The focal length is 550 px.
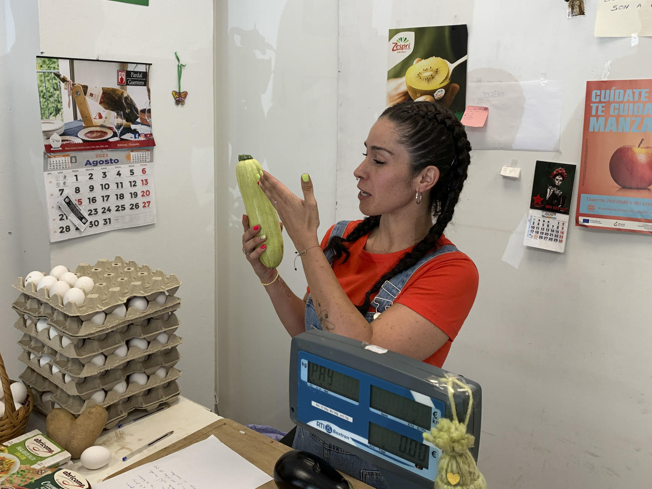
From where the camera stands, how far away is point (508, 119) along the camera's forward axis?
211 cm

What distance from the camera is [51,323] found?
137 centimetres

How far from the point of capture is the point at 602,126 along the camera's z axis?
1938 millimetres

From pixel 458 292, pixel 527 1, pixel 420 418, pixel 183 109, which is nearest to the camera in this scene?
pixel 420 418

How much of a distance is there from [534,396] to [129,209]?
185 cm

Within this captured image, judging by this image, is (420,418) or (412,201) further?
(412,201)

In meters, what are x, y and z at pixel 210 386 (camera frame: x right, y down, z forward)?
(-0.61, 0.75, 2.90)

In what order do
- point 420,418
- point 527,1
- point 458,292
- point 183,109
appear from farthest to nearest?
point 183,109
point 527,1
point 458,292
point 420,418

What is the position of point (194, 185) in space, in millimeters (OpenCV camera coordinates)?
(-645, -288, 2690)

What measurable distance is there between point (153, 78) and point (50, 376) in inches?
58.6

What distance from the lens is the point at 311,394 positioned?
943 mm

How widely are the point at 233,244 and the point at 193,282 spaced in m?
0.35

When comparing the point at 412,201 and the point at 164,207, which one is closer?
the point at 412,201

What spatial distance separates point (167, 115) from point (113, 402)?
1502 mm

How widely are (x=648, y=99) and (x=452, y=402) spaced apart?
1.60 metres

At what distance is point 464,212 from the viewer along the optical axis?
2235 millimetres

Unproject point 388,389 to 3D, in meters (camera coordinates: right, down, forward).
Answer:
(0.09, 0.21, 0.82)

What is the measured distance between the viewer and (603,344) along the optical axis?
2.02m

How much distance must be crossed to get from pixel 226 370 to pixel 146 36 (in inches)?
72.0

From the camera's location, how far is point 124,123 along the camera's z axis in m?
2.33

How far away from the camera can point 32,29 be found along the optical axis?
79.1 inches

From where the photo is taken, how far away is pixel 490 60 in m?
2.12

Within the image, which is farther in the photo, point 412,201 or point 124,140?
point 124,140
